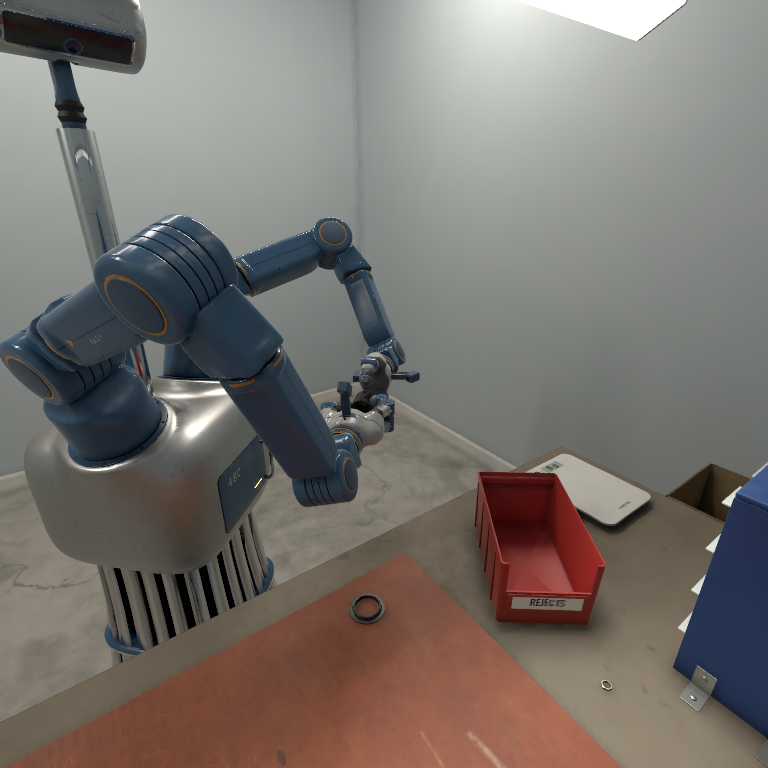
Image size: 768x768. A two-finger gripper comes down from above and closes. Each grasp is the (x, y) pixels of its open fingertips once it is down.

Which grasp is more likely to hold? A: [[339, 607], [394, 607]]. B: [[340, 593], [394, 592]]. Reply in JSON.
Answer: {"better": "A", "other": "slips"}

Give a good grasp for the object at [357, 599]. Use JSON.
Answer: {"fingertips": [[346, 609], [388, 607]]}

